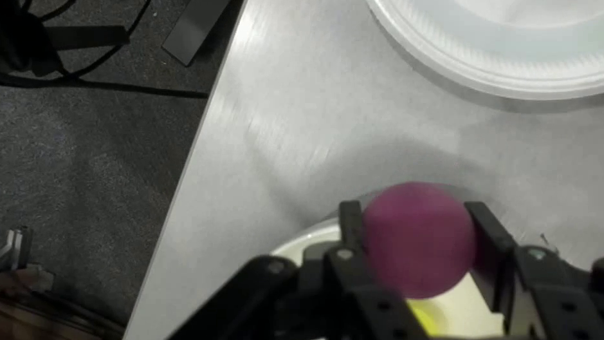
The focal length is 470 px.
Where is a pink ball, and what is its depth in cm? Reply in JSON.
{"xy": [419, 228], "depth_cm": 15.7}
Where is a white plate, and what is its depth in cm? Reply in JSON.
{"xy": [539, 17], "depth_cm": 26.7}
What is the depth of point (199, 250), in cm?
35.1
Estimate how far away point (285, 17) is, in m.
0.29
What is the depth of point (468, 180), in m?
0.30
